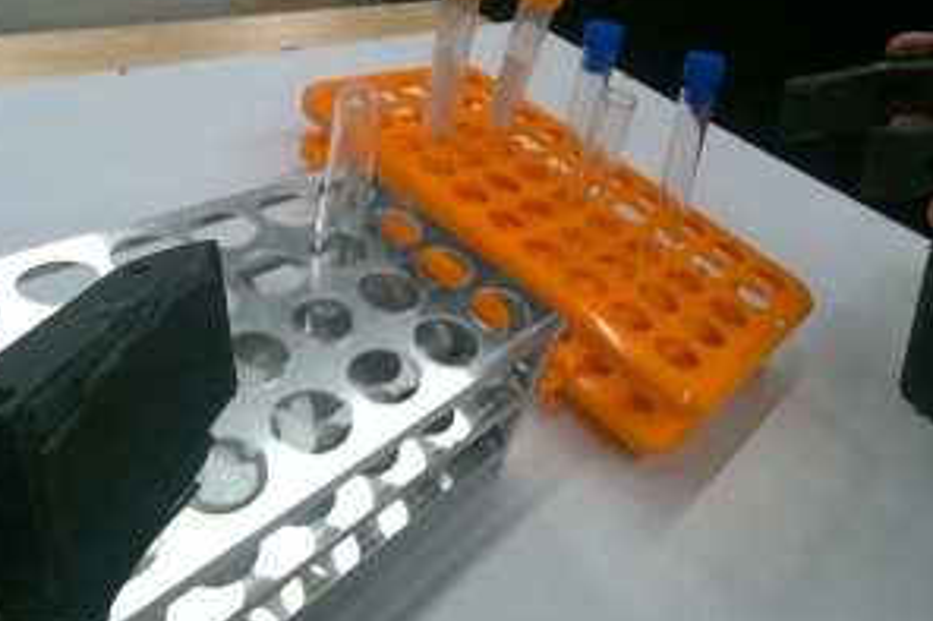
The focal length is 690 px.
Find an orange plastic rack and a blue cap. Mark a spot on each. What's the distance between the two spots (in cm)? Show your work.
Orange plastic rack: at (679, 310), depth ≈ 27.5 cm
Blue cap: at (603, 33), depth ≈ 28.5 cm
Difference across the image ≈ 11.8 cm
Depth difference = 28.5 − 27.5 = 1.0 cm
Straight-line distance = √(difference across the image² + depth difference²) = √(11.8² + 1.0²) = 11.8 cm
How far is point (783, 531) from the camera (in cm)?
26.4
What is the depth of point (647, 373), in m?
0.24
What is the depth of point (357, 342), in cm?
18.0
